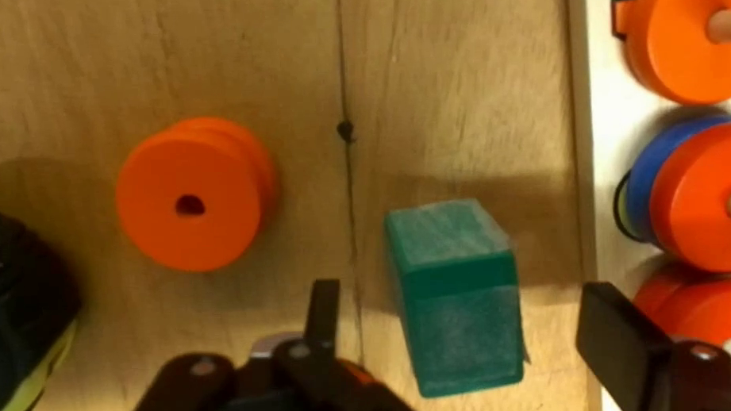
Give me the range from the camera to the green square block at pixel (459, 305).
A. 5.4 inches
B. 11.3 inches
A. 5.4 inches
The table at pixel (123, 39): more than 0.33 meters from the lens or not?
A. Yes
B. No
B. No
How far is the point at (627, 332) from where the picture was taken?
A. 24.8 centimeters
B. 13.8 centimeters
B. 13.8 centimeters
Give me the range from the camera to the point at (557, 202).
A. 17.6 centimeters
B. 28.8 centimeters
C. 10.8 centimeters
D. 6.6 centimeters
A. 17.6 centimeters
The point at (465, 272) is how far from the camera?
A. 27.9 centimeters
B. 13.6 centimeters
B. 13.6 centimeters
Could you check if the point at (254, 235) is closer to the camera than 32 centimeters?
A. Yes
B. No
A. Yes
